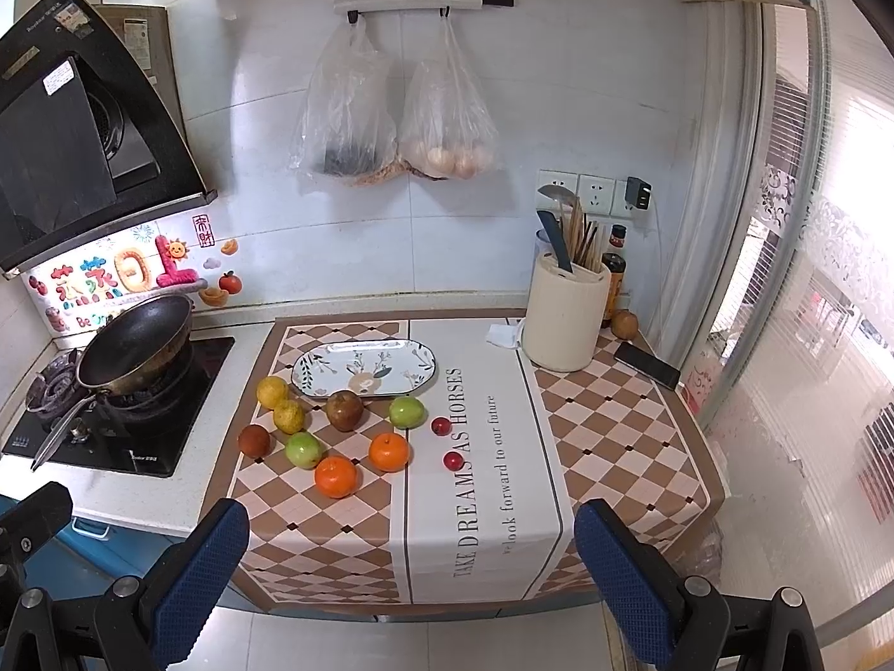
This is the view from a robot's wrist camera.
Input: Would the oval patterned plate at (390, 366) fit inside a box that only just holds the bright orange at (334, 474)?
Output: no
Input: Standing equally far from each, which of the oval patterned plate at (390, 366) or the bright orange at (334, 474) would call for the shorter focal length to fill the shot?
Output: the oval patterned plate
